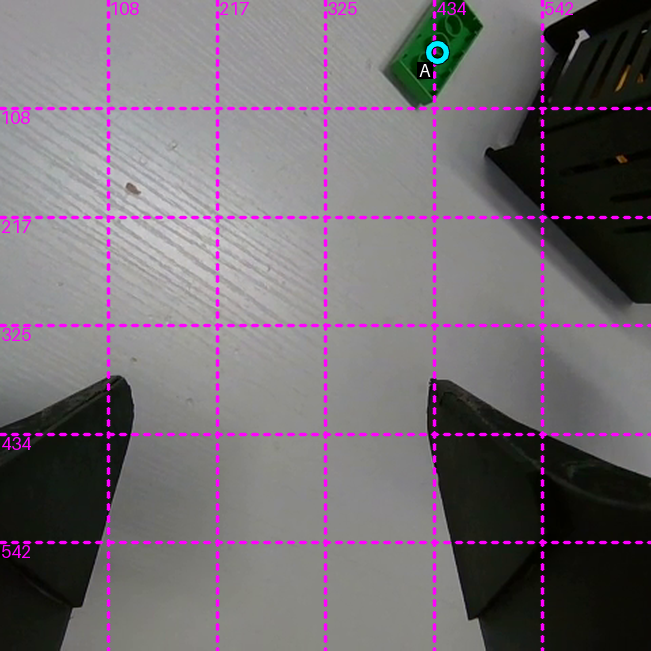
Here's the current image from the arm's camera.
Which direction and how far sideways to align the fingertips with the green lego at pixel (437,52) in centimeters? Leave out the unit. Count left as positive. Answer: -8.5
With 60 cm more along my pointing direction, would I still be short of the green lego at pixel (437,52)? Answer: No
